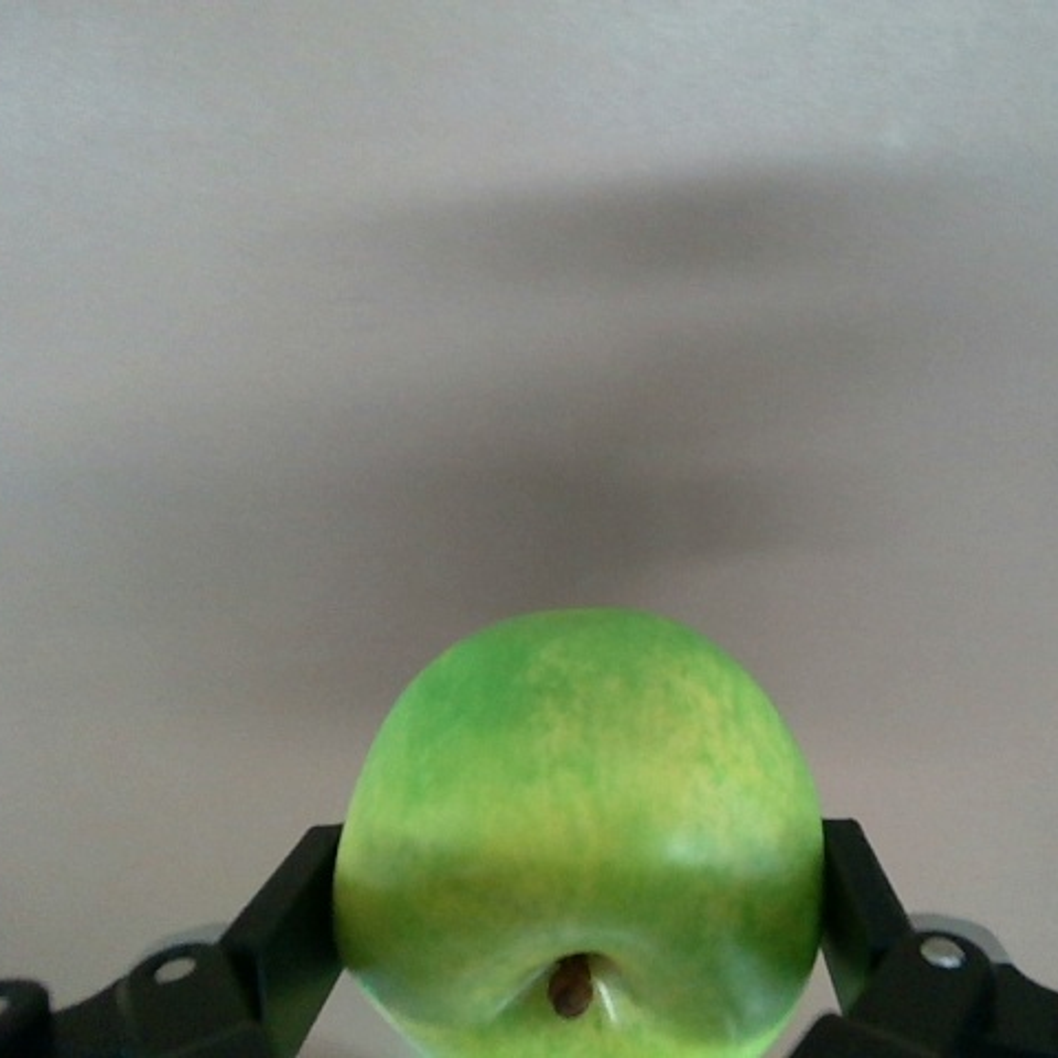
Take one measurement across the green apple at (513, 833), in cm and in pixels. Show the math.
True span ≈ 7.3 cm
Edges: (342, 833), (821, 833)
Span in the image = 821 - 342 = 479 px
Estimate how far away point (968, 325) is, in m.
0.303
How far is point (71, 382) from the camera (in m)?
0.361
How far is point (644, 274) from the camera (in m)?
0.310
